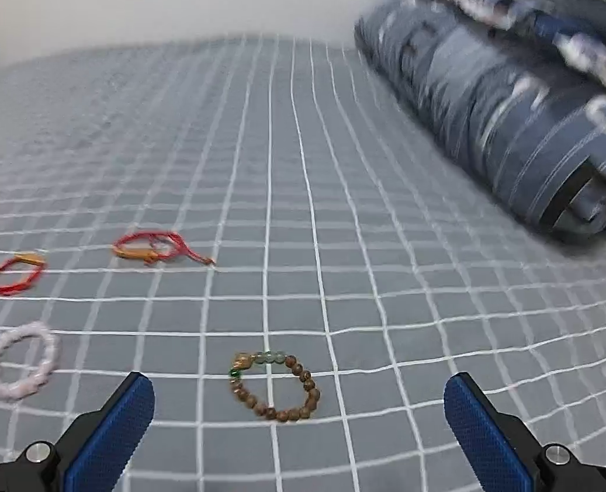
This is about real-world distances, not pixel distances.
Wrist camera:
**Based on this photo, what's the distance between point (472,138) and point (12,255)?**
26.1 inches.

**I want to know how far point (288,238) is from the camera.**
14.7 inches.

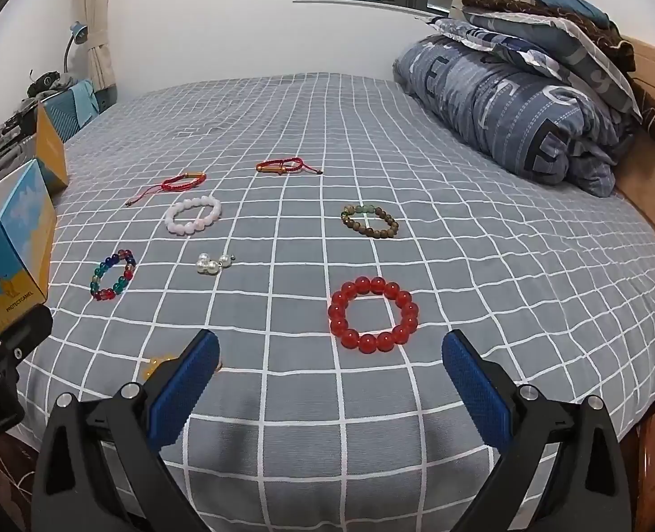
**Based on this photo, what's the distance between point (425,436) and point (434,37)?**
47.5 inches.

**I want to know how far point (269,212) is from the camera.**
12.3 inches.

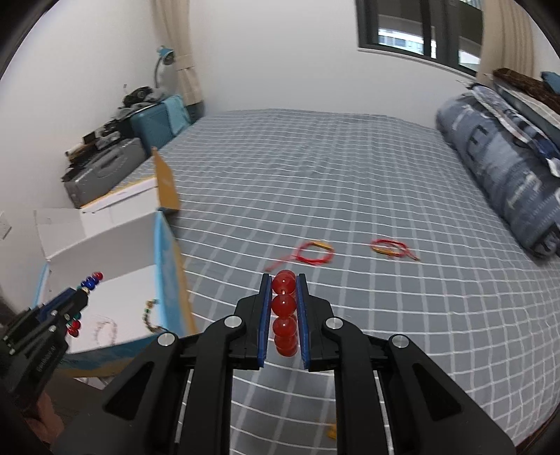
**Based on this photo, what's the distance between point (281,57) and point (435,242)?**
44.4 inches.

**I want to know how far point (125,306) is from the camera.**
12.4 inches.

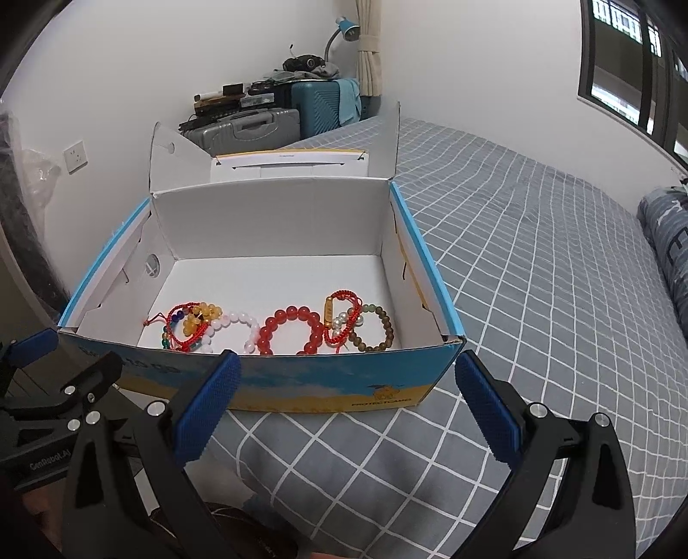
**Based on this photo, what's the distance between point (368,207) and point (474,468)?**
12.5 inches.

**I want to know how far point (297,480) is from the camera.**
6.7 inches.

